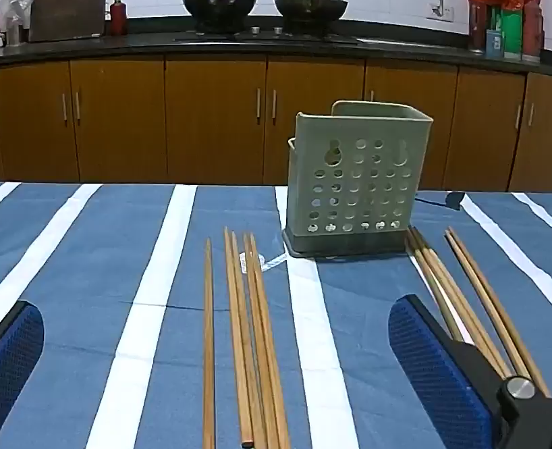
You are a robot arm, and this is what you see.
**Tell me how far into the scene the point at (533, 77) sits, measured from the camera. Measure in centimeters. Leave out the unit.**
152.2

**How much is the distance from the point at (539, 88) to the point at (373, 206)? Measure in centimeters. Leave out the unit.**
169.8

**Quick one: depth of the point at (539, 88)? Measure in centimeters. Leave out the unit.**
154.4

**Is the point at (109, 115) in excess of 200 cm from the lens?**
No.

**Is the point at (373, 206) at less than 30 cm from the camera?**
No.

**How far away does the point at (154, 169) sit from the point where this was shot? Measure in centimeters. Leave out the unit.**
156.7

